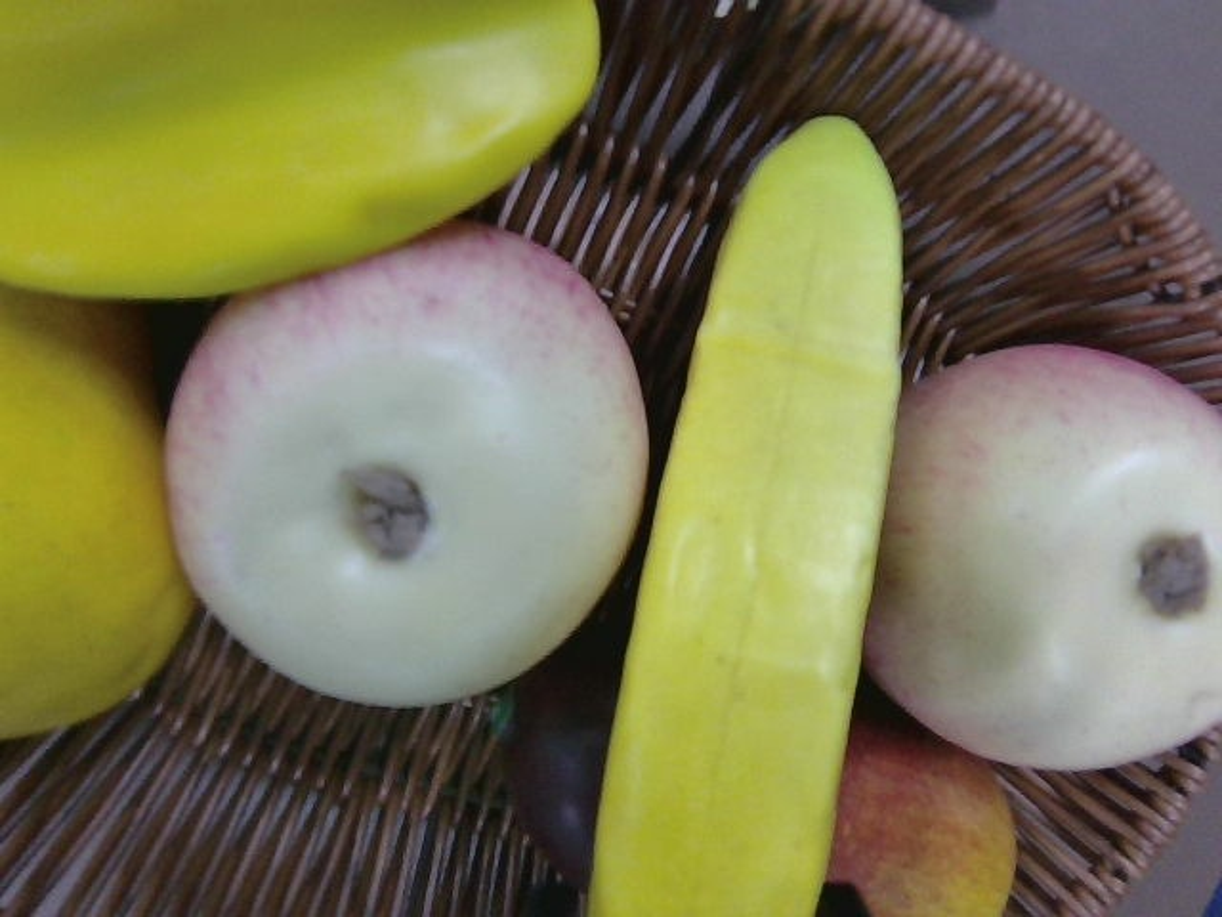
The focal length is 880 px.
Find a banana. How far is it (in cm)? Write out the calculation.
Pixel: (764, 572)
Opposite edges: (658, 508), (877, 543)
Apparent span = √((877 − 658)² + (543 − 508)²) = 222 px
Real span ≈ 3.0 cm
Distance from the camera = focal length × real span / apparent span = 880 × 3.0 / 222 = 11.9 cm
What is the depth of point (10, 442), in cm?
12.1
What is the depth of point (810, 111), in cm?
16.9
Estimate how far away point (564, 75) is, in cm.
12.1
